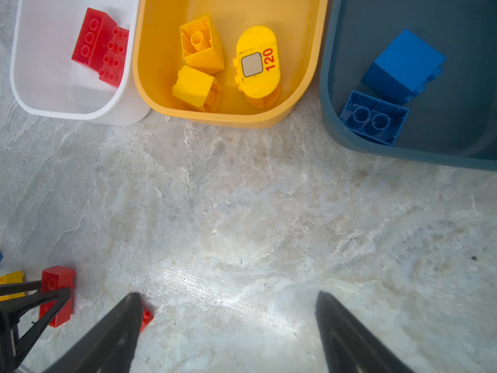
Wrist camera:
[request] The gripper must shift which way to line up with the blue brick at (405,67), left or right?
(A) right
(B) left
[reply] A
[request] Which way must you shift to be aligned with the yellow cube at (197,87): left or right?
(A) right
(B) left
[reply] B
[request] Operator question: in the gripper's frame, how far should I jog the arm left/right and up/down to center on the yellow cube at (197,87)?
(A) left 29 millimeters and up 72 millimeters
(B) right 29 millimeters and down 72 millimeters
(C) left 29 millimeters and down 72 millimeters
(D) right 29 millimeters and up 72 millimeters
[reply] A
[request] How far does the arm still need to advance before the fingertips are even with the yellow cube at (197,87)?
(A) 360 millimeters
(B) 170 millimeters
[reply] B
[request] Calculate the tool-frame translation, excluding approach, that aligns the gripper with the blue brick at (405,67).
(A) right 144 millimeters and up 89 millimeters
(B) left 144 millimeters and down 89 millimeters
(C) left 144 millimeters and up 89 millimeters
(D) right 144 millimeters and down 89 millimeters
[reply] A
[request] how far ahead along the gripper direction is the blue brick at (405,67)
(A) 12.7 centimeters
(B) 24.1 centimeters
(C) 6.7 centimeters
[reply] A
